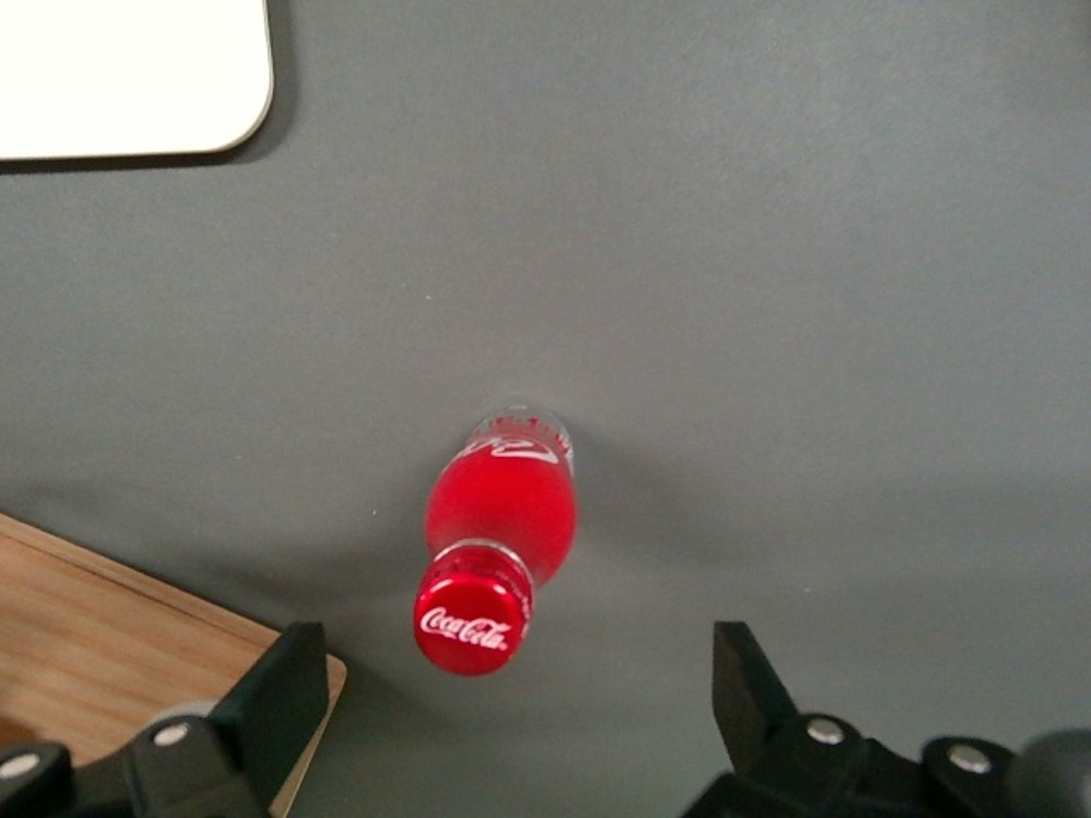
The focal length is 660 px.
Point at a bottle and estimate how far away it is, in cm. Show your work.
Location: (502, 503)
Opposite edges: (428, 506), (556, 570)
Size in pixels = √((556 − 428)² + (570 − 506)²) = 143 px
Real size ≈ 4.8 cm
Distance = focal length × real size / size in pixels = 660 × 4.8 / 143 = 22.2 cm
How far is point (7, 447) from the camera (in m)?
0.343
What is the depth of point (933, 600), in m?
0.360
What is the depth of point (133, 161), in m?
0.316
